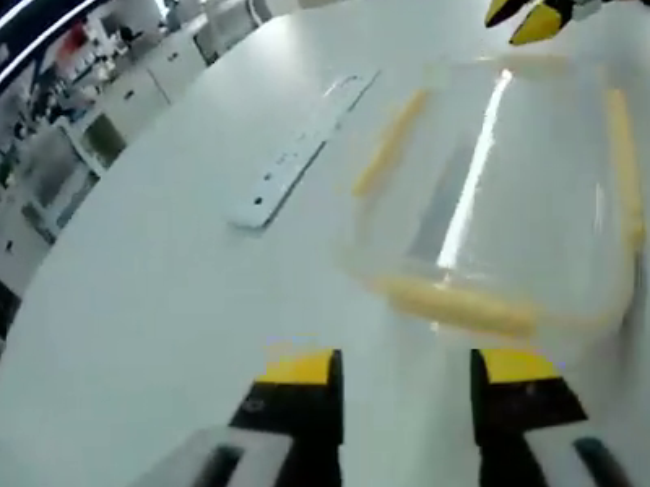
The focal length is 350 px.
[INFO] depth to point [286, 43]: 682 mm
[INFO] point [493, 34] depth from viewpoint: 388 mm
[INFO] point [135, 268] depth: 384 mm
[INFO] point [137, 228]/point [550, 305] closer to camera: Point [550, 305]
[INFO] farther one between point [163, 341] and point [181, 80]: Point [181, 80]
